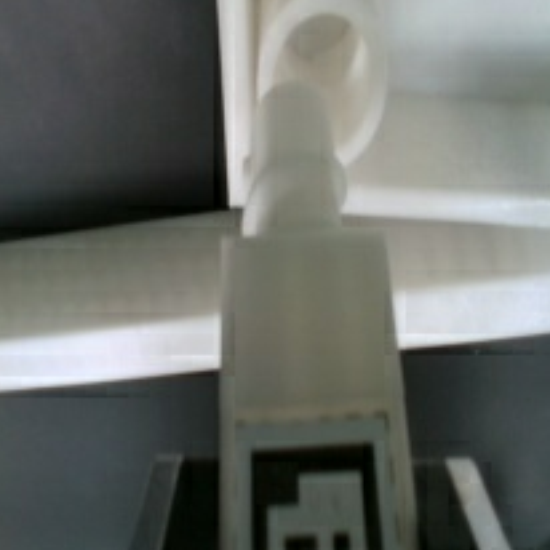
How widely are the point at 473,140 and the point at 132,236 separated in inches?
5.14

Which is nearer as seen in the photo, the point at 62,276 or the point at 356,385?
the point at 356,385

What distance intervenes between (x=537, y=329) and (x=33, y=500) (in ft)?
1.076

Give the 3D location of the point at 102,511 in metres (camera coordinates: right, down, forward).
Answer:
(-0.129, 0.100, 0.321)

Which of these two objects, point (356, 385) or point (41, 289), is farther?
point (41, 289)

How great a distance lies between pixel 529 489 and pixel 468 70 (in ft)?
0.728

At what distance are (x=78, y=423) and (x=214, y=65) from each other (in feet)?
0.583

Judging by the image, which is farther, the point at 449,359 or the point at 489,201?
the point at 449,359

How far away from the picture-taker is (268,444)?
0.226 feet

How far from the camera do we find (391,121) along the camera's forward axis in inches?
5.38

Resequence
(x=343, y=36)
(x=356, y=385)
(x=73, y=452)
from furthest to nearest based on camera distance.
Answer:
(x=73, y=452) → (x=343, y=36) → (x=356, y=385)

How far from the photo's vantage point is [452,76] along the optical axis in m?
0.137

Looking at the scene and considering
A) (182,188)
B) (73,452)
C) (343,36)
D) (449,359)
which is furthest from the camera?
(73,452)

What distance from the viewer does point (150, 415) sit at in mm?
252

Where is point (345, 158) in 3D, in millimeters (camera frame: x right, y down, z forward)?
(21, -19, 124)

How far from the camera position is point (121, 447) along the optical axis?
0.891ft

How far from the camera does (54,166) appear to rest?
6.53 inches

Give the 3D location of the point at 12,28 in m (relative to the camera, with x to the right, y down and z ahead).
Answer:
(-0.086, -0.046, 0.139)

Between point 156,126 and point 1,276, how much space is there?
8.0 centimetres

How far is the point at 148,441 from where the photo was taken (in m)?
0.268

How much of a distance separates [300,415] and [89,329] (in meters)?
0.122

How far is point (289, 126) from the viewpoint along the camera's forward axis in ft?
0.287

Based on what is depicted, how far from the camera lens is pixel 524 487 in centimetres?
28.3
